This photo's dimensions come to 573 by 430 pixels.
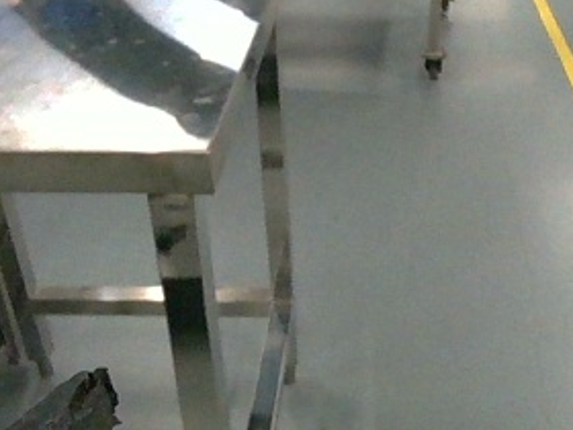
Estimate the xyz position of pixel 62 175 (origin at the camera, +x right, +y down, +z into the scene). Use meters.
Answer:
(-0.175, -0.031, 0.669)

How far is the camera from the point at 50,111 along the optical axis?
733 mm

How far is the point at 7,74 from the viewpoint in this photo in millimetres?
816

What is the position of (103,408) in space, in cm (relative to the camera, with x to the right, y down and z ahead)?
(-2.1, 2.3, 10.0)

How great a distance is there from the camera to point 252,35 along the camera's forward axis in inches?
35.08

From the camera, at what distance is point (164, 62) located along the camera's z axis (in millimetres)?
829

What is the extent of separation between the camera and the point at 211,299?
29.77 inches

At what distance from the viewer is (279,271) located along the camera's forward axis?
1421mm

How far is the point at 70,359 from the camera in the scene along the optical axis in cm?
167.5

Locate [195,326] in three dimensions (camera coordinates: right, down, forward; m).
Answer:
(-0.080, 0.101, 0.751)

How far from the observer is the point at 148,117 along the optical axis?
71.1cm

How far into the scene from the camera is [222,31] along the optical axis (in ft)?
2.981
